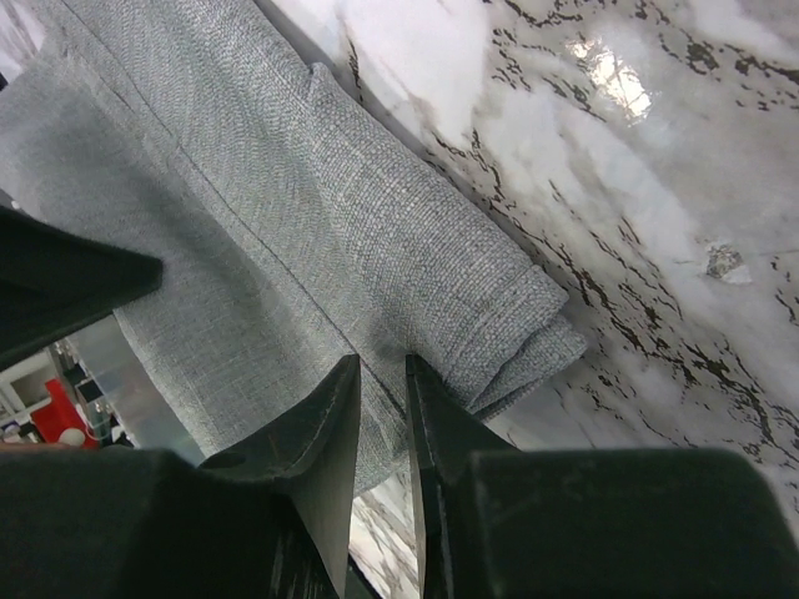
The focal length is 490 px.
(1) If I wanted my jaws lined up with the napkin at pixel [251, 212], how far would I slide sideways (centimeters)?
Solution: 4.6 cm to the left
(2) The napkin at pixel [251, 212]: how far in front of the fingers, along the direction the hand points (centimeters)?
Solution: 5.3 cm
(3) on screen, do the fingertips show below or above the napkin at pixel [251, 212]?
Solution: below
